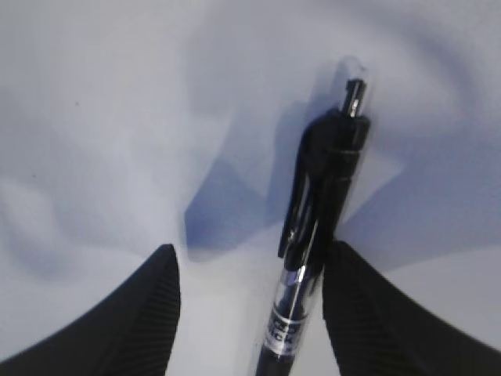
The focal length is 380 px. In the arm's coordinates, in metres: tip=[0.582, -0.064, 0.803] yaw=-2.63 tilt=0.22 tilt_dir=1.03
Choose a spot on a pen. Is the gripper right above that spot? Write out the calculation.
Pen: at (321, 211)
Spot straight below the gripper: (250, 243)
Error right in the image ≈ 0.022 m
Error up in the image ≈ 0.020 m
Image right, in the arm's axes = (cos(yaw), sin(yaw)) = (cos(-2.63), sin(-2.63)) = (-0.872, -0.490)
Image up, in the arm's axes = (-sin(yaw), cos(yaw)) = (0.490, -0.872)
Move = error right · image right + error up · image up = 0.022 · (-0.872, -0.490) + 0.020 · (0.490, -0.872) = (-0.009, -0.028) m
Goal = tip + move = (0.582, -0.064) + (-0.009, -0.028) = (0.573, -0.092) m
Length of the move = √((-0.009)² + (-0.028)²) = 0.029 m
Lined up (within 0.02 m)? 0.029 ≥ 0.02, so no
